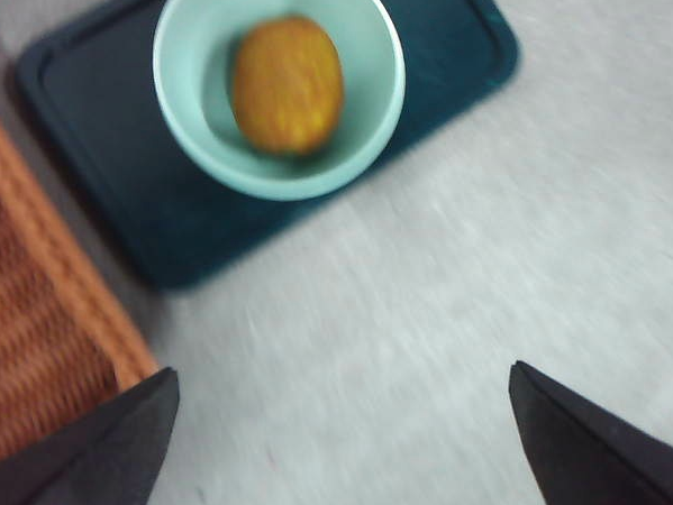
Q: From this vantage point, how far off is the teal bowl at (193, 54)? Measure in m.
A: Roughly 0.271 meters from the viewpoint.
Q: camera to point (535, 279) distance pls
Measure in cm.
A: I'd estimate 31.6 centimeters.
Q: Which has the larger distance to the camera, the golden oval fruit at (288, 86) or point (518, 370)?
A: It's the golden oval fruit at (288, 86).
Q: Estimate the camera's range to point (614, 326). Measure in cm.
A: 31.8 centimeters, roughly.
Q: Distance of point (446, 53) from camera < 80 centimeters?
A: Yes.
